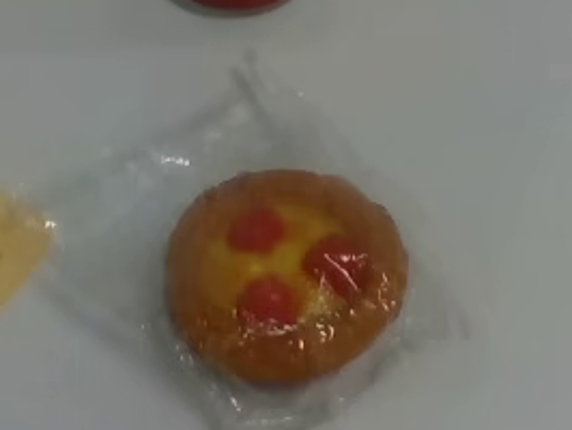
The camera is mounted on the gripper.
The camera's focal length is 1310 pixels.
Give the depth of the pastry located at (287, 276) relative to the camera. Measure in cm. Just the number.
38.7
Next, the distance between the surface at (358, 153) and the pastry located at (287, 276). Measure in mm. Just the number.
78
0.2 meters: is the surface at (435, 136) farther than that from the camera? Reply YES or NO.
YES.
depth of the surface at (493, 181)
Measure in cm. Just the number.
44.2
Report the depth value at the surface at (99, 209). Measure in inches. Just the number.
17.3
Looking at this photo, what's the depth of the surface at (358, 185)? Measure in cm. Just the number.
44.2
